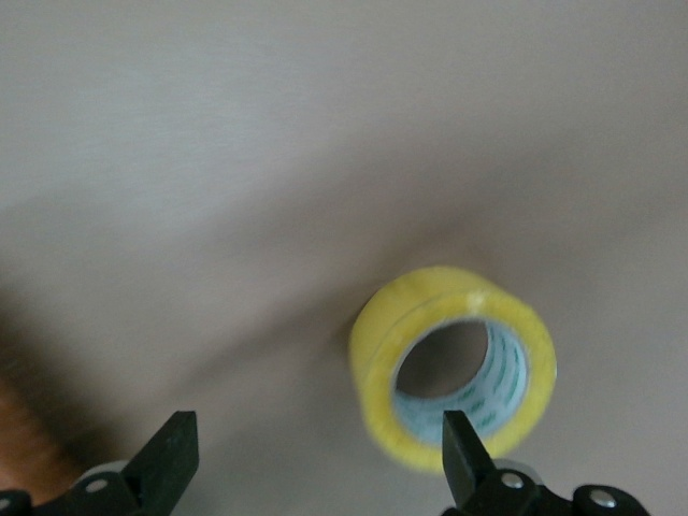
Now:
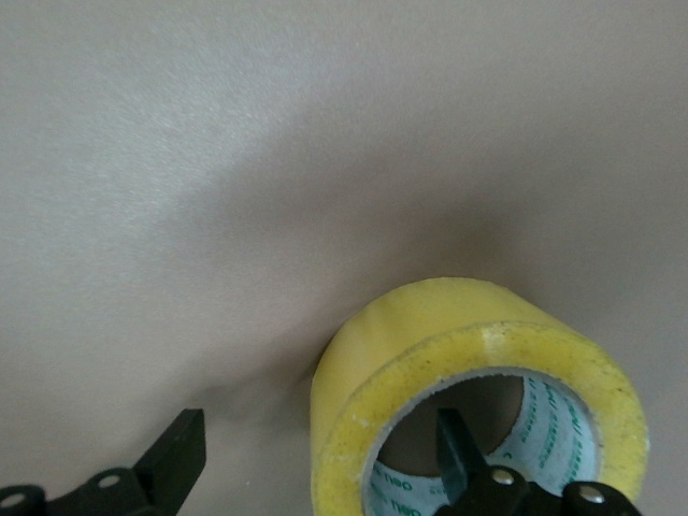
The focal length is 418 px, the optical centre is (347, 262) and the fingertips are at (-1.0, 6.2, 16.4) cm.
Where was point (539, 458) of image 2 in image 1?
[493, 387]
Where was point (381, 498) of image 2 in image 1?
[397, 400]
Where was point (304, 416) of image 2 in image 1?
[340, 350]
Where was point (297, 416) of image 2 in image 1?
[336, 349]
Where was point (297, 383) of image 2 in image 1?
[341, 327]
